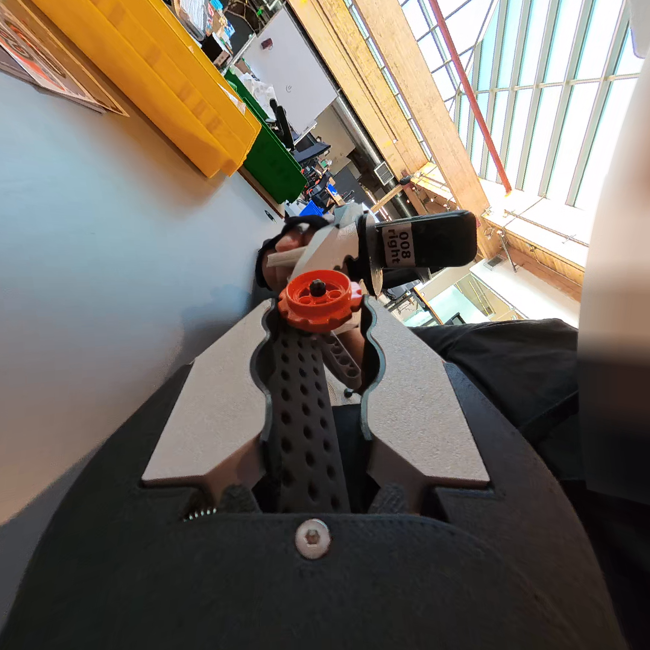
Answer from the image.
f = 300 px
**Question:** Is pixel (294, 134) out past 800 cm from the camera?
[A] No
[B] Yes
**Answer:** [A]

